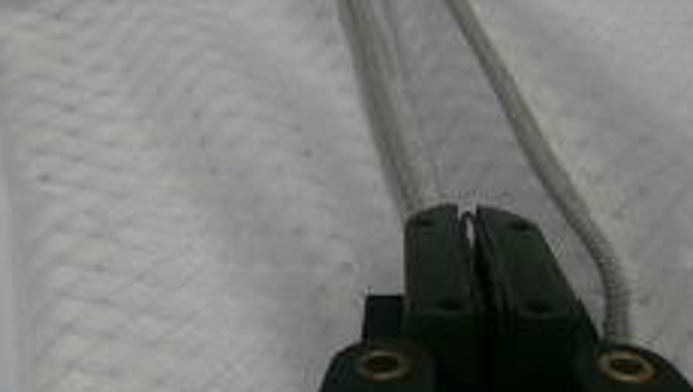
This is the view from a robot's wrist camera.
- the surface at column 10, row 248 camera range: 132 mm
- farther item, the surface at column 212, row 381 vs the surface at column 643, row 49: the surface at column 643, row 49
- the surface at column 507, row 321 depth: 73 mm
- camera-nearest of the surface at column 338, row 324 and the surface at column 7, row 266: the surface at column 338, row 324
- point-to-point distance the surface at column 432, row 221–the surface at column 338, row 324: 22 mm
- direct distance the surface at column 7, row 266–the surface at column 10, row 248: 4 mm
- the surface at column 432, row 221 distance to camera: 97 mm
